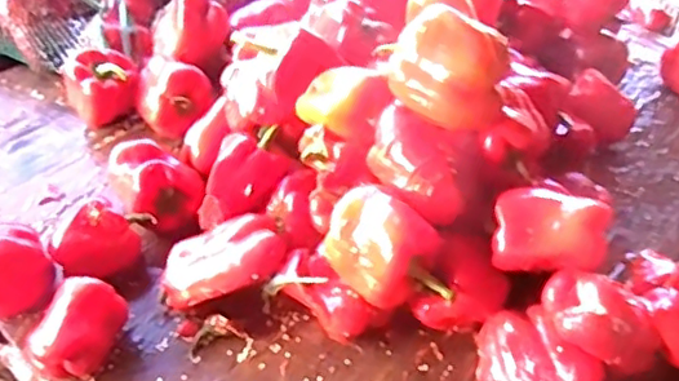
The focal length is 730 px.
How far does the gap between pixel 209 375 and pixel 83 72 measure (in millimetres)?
414

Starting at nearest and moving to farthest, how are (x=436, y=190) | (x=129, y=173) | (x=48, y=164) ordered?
(x=436, y=190), (x=129, y=173), (x=48, y=164)

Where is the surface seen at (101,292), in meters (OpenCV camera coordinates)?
(-0.221, 0.097, 0.690)

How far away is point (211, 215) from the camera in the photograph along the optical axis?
2.501 ft

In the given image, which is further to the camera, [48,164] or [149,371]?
[48,164]

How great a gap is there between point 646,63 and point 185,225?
0.729 meters

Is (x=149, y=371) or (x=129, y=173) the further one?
(x=129, y=173)

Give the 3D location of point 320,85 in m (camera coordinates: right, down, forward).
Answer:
(-0.018, -0.107, 0.774)

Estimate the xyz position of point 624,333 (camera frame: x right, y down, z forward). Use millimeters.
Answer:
(251, 126, 621)

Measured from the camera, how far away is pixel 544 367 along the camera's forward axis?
64.7 centimetres

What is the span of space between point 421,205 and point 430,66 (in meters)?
0.124

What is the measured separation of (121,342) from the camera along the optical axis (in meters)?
0.729

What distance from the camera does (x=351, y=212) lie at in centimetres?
65.2

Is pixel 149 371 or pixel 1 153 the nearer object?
pixel 149 371

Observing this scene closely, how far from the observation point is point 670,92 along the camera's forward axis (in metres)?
1.029

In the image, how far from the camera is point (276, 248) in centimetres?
70.1

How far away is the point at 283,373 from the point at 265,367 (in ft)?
0.065

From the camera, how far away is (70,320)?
0.670 meters

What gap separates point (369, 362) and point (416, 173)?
193 mm

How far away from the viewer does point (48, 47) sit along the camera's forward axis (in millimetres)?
1033

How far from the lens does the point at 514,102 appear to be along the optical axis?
27.48 inches

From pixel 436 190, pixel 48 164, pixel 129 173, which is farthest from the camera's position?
pixel 48 164

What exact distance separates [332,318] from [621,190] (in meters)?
0.433
